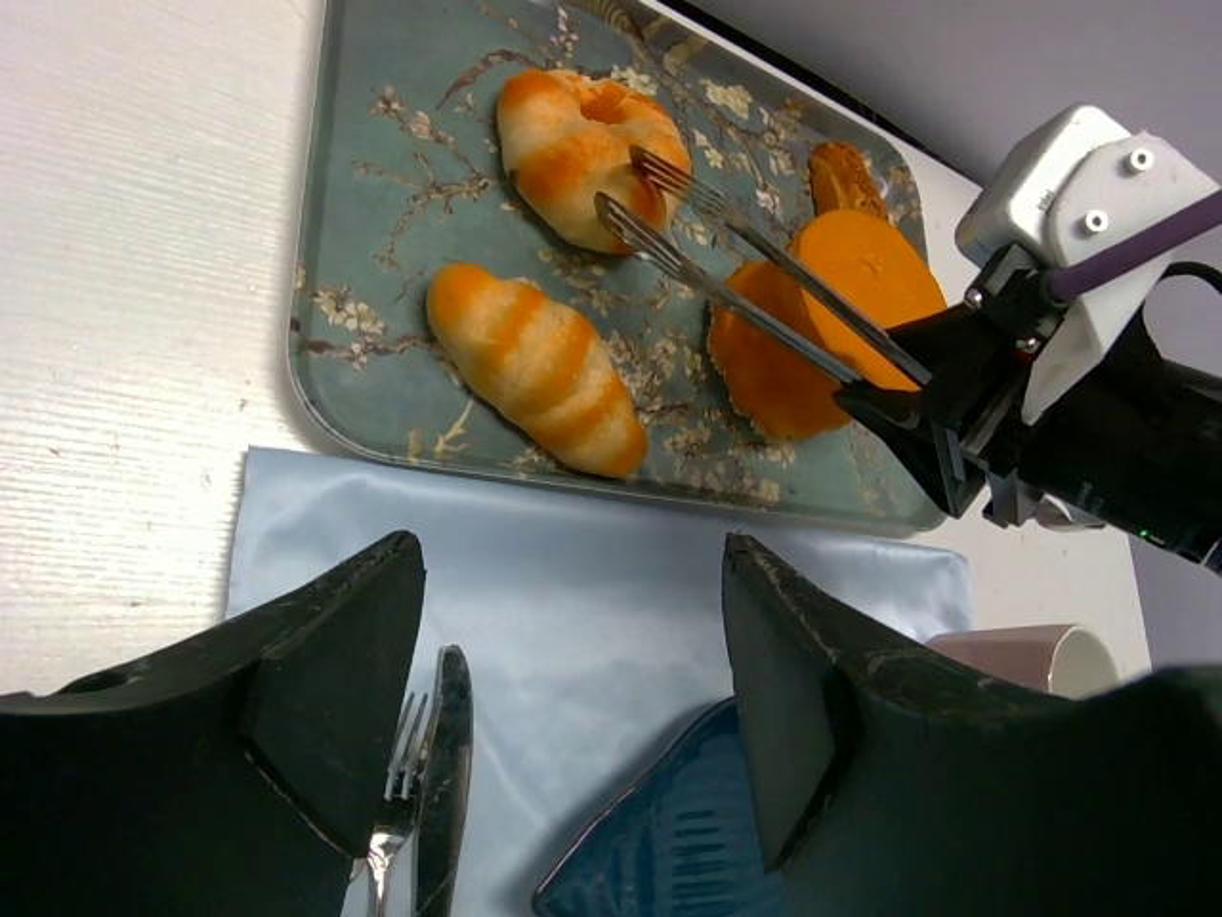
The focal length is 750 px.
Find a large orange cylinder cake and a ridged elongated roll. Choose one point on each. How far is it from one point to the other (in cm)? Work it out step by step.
Large orange cylinder cake: at (821, 325), depth ≈ 37.3 cm
Ridged elongated roll: at (535, 367), depth ≈ 33.7 cm
Difference in the image plane ≈ 14.2 cm
Depth difference = 37.3 − 33.7 = 3.6 cm
Distance = √(difference in the image plane² + depth difference²) = √(14.2² + 3.6²) = 14.6 cm
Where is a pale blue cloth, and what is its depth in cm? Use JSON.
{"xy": [573, 554], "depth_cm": 36.4}
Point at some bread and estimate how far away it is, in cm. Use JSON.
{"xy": [569, 151], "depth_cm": 36.8}
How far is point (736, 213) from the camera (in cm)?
43.5
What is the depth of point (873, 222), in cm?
41.6
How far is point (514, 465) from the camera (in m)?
0.358
